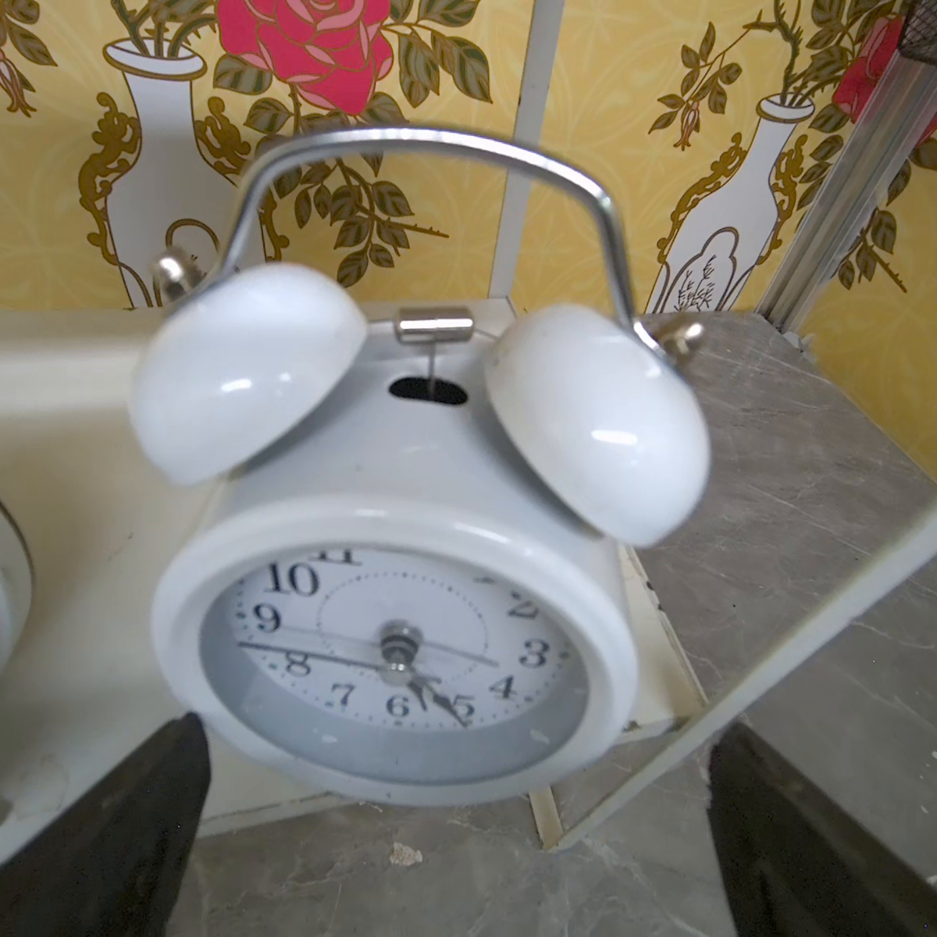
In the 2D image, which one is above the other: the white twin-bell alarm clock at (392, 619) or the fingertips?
The white twin-bell alarm clock at (392, 619) appears above the fingertips in the 2D image.
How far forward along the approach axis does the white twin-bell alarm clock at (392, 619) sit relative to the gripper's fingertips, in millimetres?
Close to 8 mm.
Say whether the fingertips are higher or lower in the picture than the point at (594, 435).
In the picture, the fingertips appear lower than the point at (594, 435).
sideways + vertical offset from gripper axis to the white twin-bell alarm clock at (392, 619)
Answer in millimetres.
Shift 10 mm left and 22 mm up.
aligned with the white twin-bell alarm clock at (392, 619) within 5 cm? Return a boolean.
true
